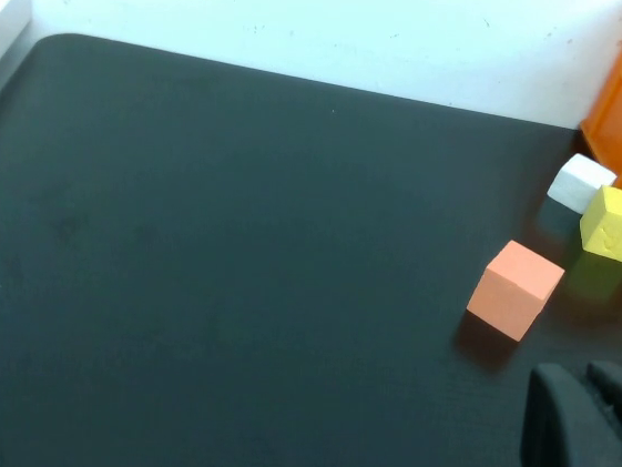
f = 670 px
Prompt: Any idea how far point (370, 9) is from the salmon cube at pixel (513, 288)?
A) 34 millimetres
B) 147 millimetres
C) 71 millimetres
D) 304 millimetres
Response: D)

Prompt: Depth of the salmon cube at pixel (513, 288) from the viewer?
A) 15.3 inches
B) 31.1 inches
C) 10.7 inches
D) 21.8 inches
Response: A)

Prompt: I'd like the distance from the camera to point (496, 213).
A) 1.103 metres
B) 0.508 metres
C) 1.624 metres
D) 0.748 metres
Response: B)

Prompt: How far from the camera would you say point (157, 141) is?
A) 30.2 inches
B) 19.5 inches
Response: B)

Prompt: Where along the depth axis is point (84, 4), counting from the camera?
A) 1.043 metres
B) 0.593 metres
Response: B)

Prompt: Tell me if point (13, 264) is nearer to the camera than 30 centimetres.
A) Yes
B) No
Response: B)

